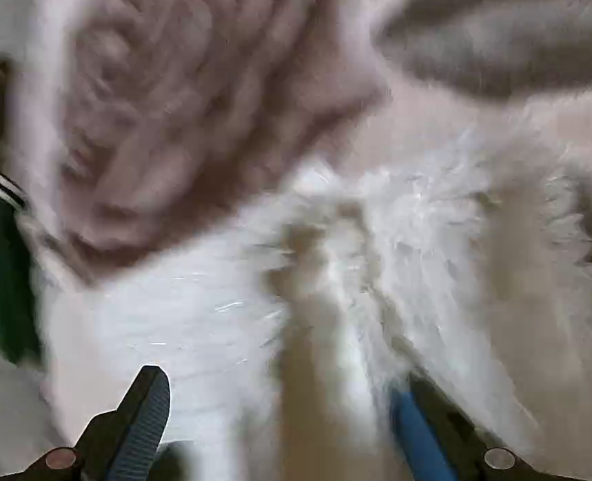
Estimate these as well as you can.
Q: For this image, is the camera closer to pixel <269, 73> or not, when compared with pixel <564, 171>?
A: No.
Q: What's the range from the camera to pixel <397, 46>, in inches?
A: 8.0
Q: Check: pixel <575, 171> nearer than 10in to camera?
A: Yes.
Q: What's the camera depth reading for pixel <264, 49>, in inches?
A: 10.3
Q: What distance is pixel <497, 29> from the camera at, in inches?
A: 6.5
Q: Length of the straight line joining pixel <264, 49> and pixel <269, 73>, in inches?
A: 0.7
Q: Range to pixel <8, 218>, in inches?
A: 28.5
